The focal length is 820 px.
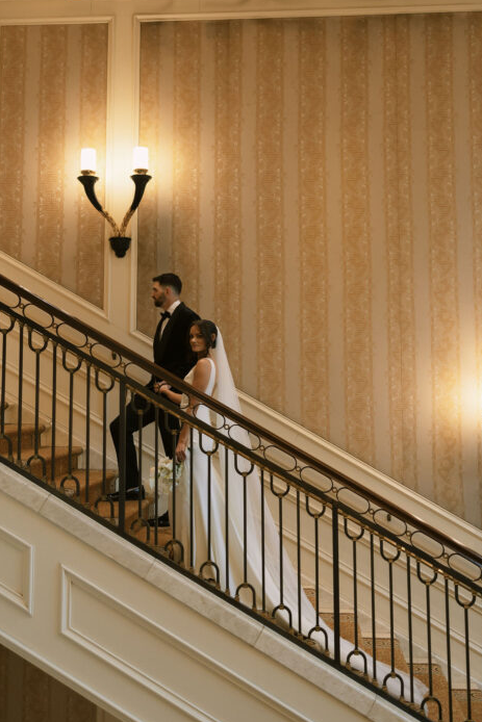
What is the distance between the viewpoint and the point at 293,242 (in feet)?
18.6

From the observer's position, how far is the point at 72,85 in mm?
5877

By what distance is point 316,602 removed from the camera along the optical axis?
377 centimetres

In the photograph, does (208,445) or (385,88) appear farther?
(385,88)

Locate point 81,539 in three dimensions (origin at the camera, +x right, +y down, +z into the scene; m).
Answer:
(-0.73, 0.81, 3.82)

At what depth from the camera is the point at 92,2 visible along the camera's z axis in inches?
231

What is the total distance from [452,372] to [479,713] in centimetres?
207

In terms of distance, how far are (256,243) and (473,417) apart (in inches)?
74.5

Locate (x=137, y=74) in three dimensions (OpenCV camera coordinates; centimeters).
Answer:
(-75, -209, 584)

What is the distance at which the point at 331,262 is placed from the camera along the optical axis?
18.5 feet

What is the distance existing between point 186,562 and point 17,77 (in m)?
3.79

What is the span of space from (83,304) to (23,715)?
9.60ft

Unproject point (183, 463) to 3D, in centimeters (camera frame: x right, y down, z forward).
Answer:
(-29, 51, 415)

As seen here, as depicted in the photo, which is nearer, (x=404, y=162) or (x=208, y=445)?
(x=208, y=445)

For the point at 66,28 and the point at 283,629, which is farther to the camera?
the point at 66,28

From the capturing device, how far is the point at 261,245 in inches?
224

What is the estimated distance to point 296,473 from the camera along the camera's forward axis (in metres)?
5.25

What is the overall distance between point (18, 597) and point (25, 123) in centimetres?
354

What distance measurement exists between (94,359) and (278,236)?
2268 millimetres

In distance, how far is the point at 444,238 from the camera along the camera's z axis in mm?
5558

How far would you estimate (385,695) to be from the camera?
3754 mm
